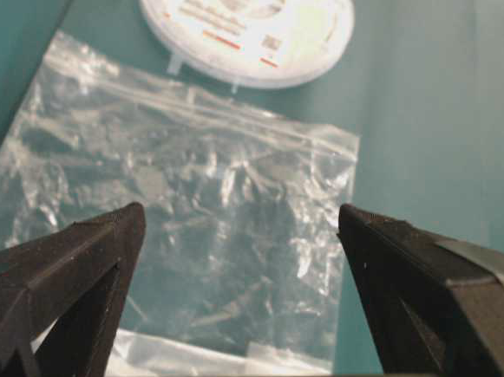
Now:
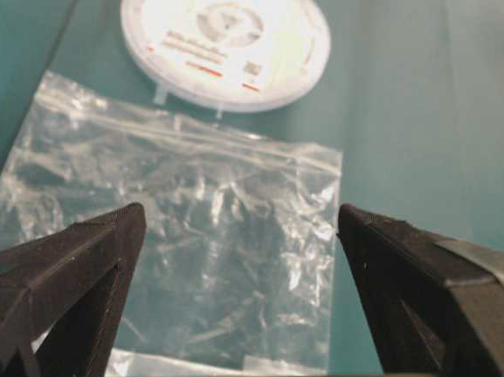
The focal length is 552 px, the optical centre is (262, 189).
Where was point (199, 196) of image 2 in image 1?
[210, 173]
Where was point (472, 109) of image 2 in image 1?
[494, 100]
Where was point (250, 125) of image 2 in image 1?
[265, 102]
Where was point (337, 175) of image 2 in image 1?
[353, 161]
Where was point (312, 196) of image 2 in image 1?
[326, 181]
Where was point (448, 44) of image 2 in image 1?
[473, 30]
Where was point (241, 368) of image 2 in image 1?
[245, 355]
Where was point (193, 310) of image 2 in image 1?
[198, 292]
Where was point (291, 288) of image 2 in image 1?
[300, 275]
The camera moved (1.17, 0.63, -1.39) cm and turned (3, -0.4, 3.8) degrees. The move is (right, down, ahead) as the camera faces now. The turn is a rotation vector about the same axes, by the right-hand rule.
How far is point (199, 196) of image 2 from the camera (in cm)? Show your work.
In image 1: (210, 173)
Lens distortion: small
Corrected for the turn = (210, 173) rotated by (-3, 0.4, -3.8) degrees = (214, 205)
Parallax in x = 214 − 199 = 15 px
Pixels from centre = 214 − 262 = -48 px
Depth = (focal length × move right − pixels from centre × move ahead) ÷ parallax = (552 × 1.17 − (-48) × (-1.39)) ÷ 15 = (645.84 − 66.72) ÷ 15 = 579.12 ÷ 15 = 38.6 cm
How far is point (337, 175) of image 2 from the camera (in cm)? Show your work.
In image 1: (353, 161)
Lens distortion: small
Corrected for the turn = (353, 161) rotated by (-3, 0.4, -3.8) degrees = (356, 184)
Parallax in x = 356 − 337 = 19 px
Pixels from centre = 356 − 262 = 94 px
Depth = (focal length × move right − pixels from centre × move ahead) ÷ parallax = (552 × 1.17 − 94 × (-1.39)) ÷ 19 = (645.84 − (-130.66)) ÷ 19 = 776.5 ÷ 19 = 40.9 cm
